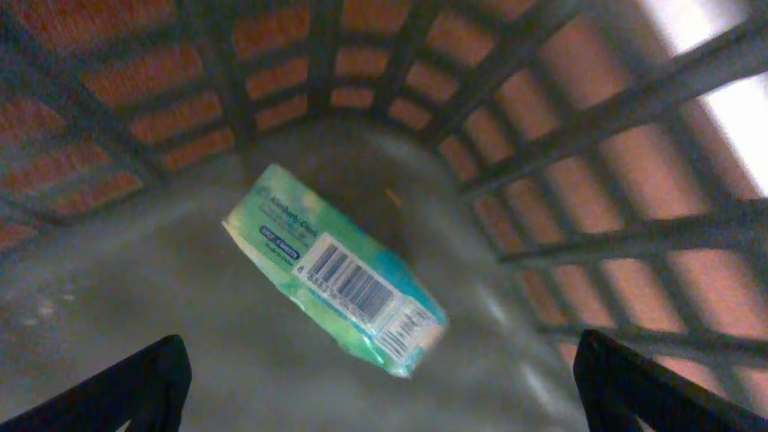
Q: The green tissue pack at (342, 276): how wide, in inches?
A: approx. 1.3 in
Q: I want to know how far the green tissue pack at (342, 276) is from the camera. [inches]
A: approx. 4.9 in
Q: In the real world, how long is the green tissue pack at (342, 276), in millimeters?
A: approx. 76 mm
